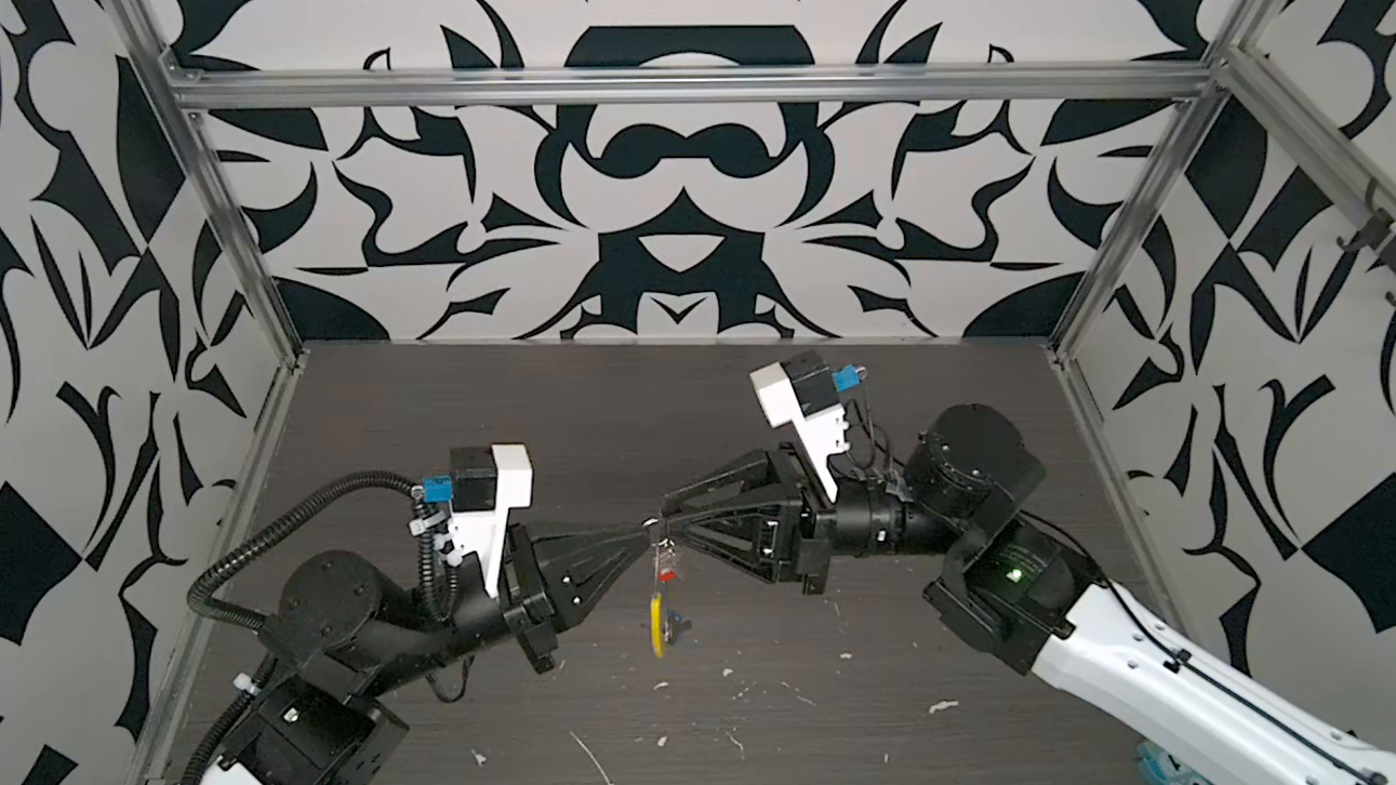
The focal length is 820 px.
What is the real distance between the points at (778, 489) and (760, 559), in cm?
4.9
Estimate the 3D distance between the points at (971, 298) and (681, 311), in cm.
43.1
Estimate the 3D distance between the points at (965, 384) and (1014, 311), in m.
0.13
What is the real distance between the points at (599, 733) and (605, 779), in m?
0.05
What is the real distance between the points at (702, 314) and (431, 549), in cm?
81.9
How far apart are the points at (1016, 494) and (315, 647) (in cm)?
40.0
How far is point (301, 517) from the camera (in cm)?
41.3
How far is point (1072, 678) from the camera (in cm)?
49.9
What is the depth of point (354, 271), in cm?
118.0
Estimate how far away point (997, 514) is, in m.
0.49
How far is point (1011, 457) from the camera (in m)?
0.48
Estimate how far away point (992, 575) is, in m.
0.52
